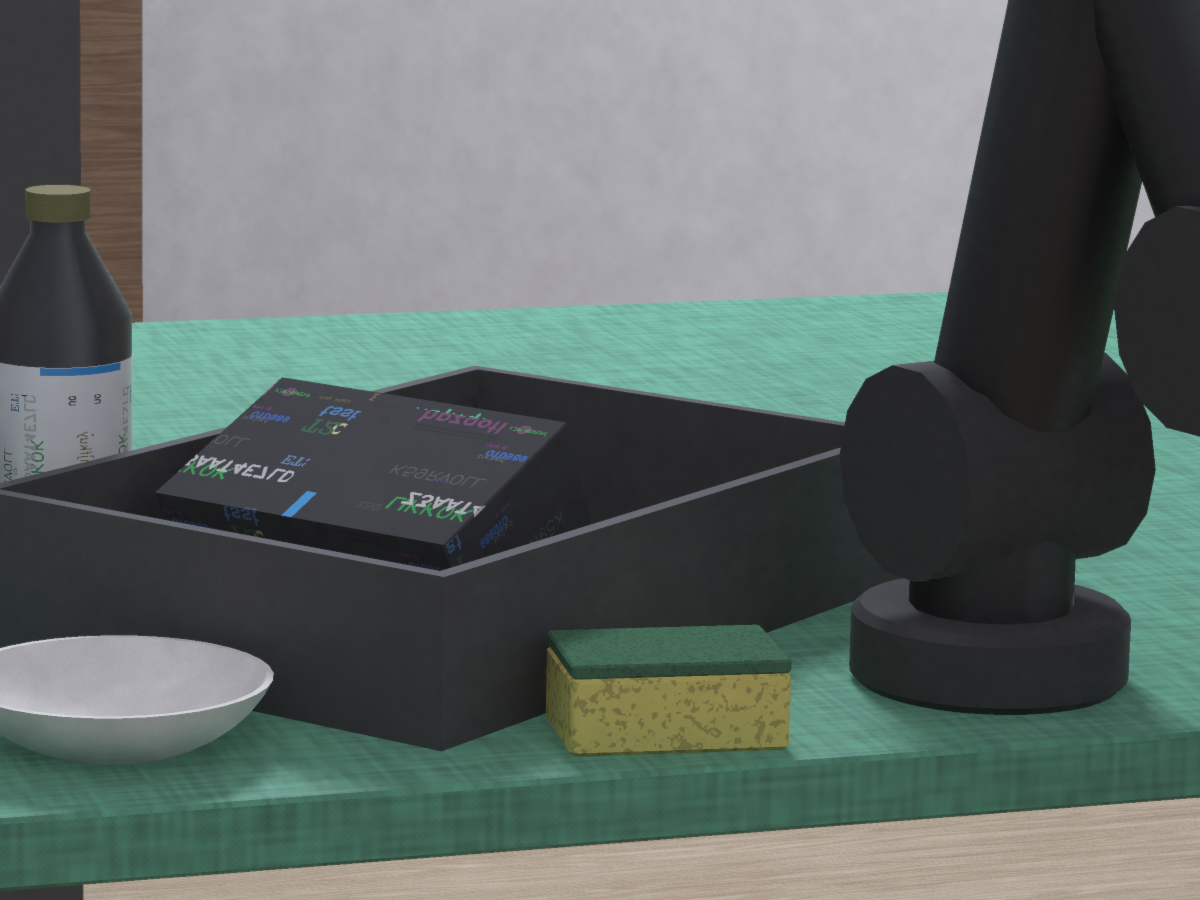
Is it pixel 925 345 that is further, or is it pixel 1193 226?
pixel 925 345

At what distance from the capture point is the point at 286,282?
5.969 metres

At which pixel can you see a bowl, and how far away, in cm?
(124, 689), 188.9 cm

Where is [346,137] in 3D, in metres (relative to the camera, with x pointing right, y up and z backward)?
(-0.337, 0.415, -5.870)

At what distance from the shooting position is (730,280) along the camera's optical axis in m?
5.557

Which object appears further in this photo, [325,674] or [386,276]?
[386,276]

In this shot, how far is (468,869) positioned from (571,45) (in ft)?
6.118

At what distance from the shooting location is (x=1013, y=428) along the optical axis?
1.906 m

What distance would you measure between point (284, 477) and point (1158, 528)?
51.4 centimetres

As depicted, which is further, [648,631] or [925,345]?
[925,345]

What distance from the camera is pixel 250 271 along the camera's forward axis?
19.692 ft

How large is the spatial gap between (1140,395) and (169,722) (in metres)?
0.426

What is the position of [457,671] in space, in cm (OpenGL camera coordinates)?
(-6.0, -9.3, -184.7)

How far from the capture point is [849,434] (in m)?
1.960

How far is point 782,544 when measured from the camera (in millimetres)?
2053

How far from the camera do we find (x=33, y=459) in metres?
2.051

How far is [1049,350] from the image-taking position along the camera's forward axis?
6.218ft

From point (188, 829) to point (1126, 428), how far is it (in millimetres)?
460
